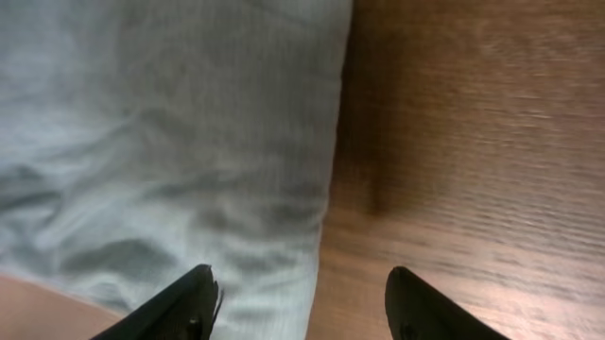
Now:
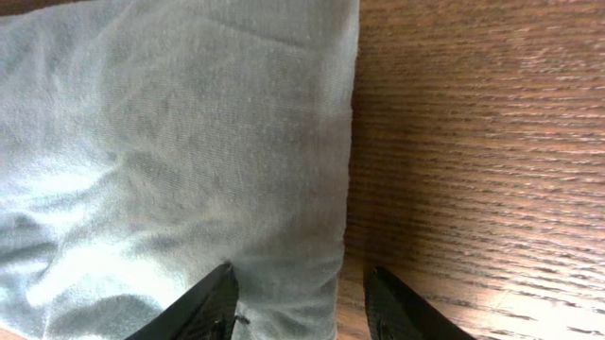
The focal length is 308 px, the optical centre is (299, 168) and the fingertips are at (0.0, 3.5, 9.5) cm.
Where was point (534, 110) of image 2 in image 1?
[486, 90]
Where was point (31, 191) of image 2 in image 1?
[37, 143]
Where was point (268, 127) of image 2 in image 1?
[275, 94]
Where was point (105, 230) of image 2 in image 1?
[113, 180]
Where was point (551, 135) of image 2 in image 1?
[497, 111]
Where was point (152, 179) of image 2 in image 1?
[166, 134]
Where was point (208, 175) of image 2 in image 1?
[220, 132]
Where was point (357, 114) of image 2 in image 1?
[345, 85]
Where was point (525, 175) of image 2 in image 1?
[475, 141]
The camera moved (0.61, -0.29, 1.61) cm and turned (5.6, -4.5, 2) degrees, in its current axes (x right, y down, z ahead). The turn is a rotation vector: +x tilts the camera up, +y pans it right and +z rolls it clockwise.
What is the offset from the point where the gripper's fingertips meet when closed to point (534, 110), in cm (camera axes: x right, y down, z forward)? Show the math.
Same point in image 1: (486, 90)
Lens distortion: small
Without the rotation = (486, 90) rotated by (-5.6, 4.5, -2) degrees = (514, 111)
Disparity in x = 514 − 534 = -20 px
Pixels from centre = 514 − 299 = 215 px
Depth = (focal length × move right − pixels from centre × move ahead) ÷ disparity = (308 × 0.61 − 215 × 1.61) ÷ (-20) = (187.88 − 346.15) ÷ (-20) = -158.27 ÷ (-20) = 7.9 cm
Right of the camera = (x − centre x) × depth ÷ focal length = (534 − 299) × 7.9 ÷ 308 = 6.0 cm
Down from the camera = (y − centre y) × depth ÷ focal length = (110 − 168) × 7.9 ÷ 308 = -1.5 cm
From the fingertips = (right, down, depth) − fingertips = (6.0, -1.5, 7.9) − (0.0, 3.5, 9.5) = (6.0, -5.0, -1.6) cm
Would closing now pinch that exact spot? no
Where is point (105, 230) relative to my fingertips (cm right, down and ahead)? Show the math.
Same point in image 1: (113, 180)
Lens distortion: small
Without the rotation = (113, 180) rotated by (-5.6, 4.5, -2) degrees = (144, 215)
Disparity in x = 144 − 105 = 39 px
Pixels from centre = 144 − 299 = -155 px
Depth = (focal length × move right − pixels from centre × move ahead) ÷ disparity = (308 × 0.61 − (-155) × 1.61) ÷ 39 = (187.88 − (-249.55)) ÷ 39 = 437.43 ÷ 39 = 11.2 cm
Right of the camera ≈ -7.2 cm
Down from the camera ≈ 2.3 cm
From the fingertips = (right, down, depth) − fingertips = (-7.2, 2.3, 11.2) − (0.0, 3.5, 9.5) = (-7.2, -1.2, 1.7) cm
Would closing now pinch that exact spot? no
